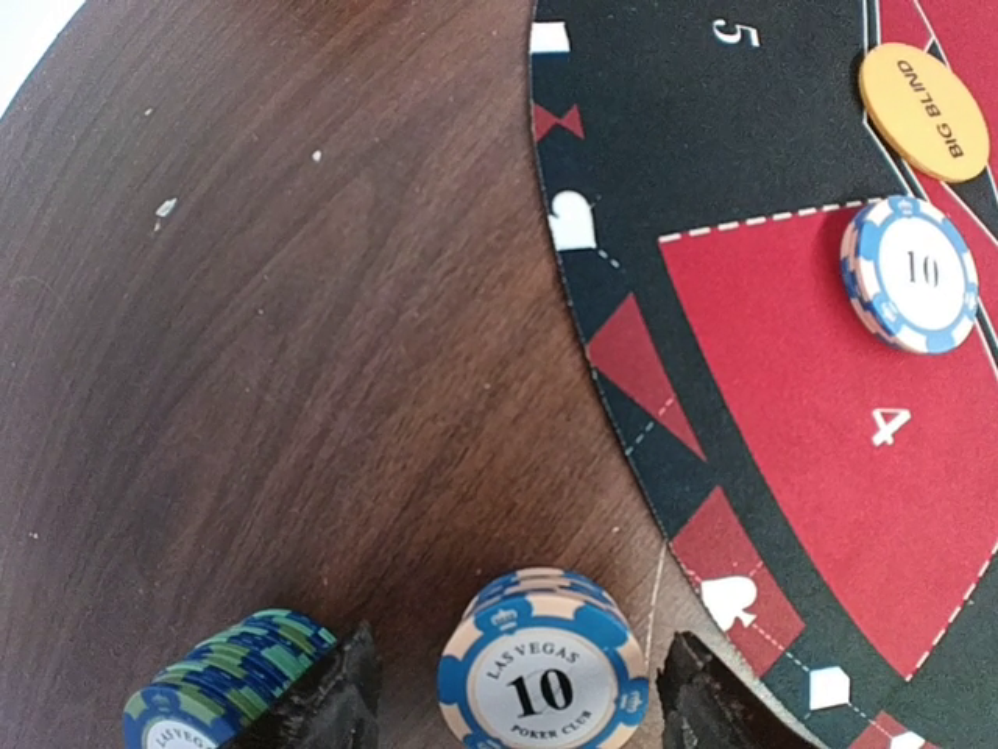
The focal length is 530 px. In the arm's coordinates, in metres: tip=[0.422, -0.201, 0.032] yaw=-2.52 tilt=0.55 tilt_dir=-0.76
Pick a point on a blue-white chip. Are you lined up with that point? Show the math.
Blue-white chip: at (916, 272)
Where the gripper would land: (519, 662)
Error right in the picture ≈ 0.095 m
Error up in the picture ≈ 0.082 m
Picture right, in the arm's axes = (cos(yaw), sin(yaw)) = (cos(-2.52), sin(-2.52)) = (-0.813, -0.582)
Picture up, in the arm's axes = (-sin(yaw), cos(yaw)) = (0.582, -0.813)
Move = error right × picture right + error up × picture up = 0.095 × (-0.813, -0.582) + 0.082 × (0.582, -0.813) = (-0.030, -0.122) m
New position = tip + move = (0.422, -0.201) + (-0.030, -0.122) = (0.392, -0.323) m
Length of the move = √((-0.030)² + (-0.122)²) = 0.126 m
Lined up (within 0.02 m)? 0.126 ≥ 0.02, so no
